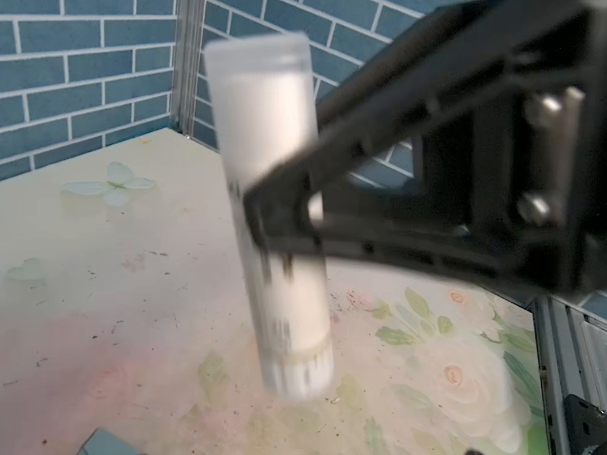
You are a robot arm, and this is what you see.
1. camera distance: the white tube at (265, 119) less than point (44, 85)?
Yes.
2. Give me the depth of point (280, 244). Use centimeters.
10 centimeters, roughly.
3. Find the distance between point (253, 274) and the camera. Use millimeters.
Roughly 116 millimeters.
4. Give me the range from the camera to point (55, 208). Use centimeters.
It's roughly 49 centimeters from the lens.
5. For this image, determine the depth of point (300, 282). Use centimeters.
12 centimeters, roughly.
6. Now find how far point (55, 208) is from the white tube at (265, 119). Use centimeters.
My estimate is 50 centimeters.
